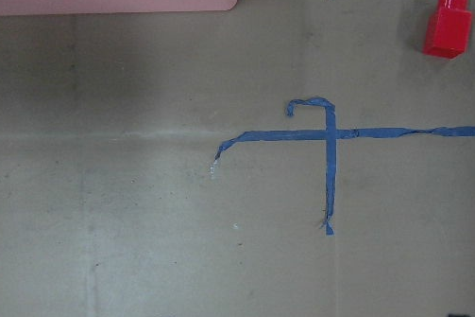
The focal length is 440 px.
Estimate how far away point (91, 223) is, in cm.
44.9
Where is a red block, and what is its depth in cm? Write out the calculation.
Location: (448, 33)
Edge pixels: (430, 19), (470, 27)
Apparent size = sqrt((470 - 430)^2 + (27 - 19)^2) = 41 px
Real size: about 3.6 cm
Distance = focal length * real size / apparent size = 440 * 3.6 / 41 = 38.6 cm
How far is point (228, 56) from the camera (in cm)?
43.8
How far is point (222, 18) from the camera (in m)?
0.436
